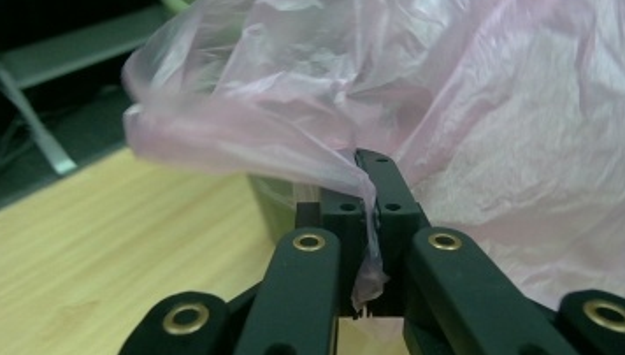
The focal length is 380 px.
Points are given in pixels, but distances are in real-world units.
Question: Straight-line distance, point (43,326) to point (99,78)? Tell me briefly.
Answer: About 2007 mm.

Question: From where this photo was taken, how far away is point (311,234)? Tell me briefly.
Answer: About 78 mm from the camera.

Question: Could you check if point (32,176) is closer to the camera than 2000 mm?
Answer: Yes.

Question: Depth of point (418,224) from the viewer? Tell me briefly.
Answer: I'd estimate 84 mm.

